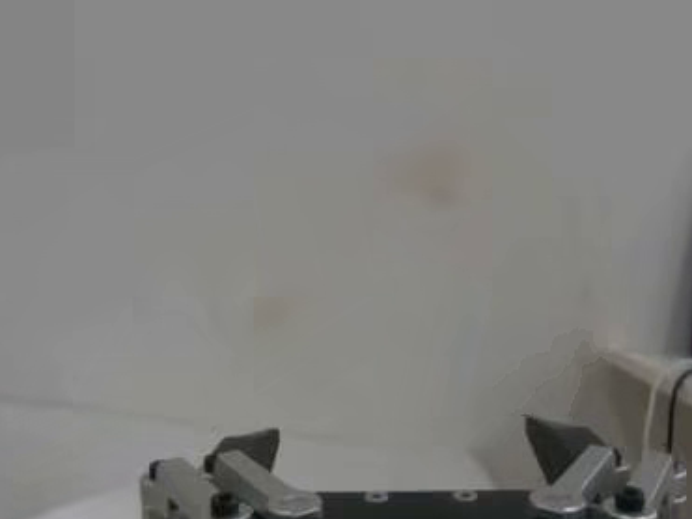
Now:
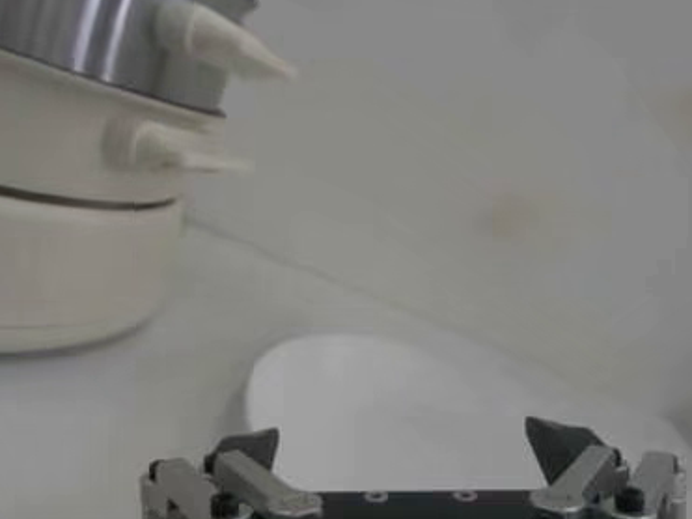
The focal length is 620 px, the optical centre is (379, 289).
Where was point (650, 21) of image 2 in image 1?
[354, 102]
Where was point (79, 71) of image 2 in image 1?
out of view
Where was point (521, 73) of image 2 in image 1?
[248, 172]
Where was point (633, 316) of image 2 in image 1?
[417, 369]
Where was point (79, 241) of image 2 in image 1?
out of view
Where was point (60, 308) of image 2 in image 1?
out of view
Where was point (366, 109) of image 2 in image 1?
[105, 236]
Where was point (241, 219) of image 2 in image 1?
[1, 373]
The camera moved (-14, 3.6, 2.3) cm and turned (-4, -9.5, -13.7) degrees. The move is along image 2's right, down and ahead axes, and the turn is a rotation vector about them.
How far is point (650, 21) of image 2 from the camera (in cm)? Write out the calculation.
In image 1: (354, 102)
Lens distortion: small
Corrected for the turn = (354, 102) rotated by (4, 9.5, 13.7) degrees = (509, 63)
Shift in x = 509 - 650 = -141 px
Pixels from centre = 509 - 379 = 130 px
Depth = (focal length * move right - pixels from centre * move ahead) / shift = (620 * (-14) - 130 * 2.3) / (-141) = (-8680 - 299) / (-141) = -8979 / (-141) = 63.7 cm
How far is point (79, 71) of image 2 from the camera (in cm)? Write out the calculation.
In image 1: out of view, so can't triangulate
Estimated depth ≈ 26.5 cm
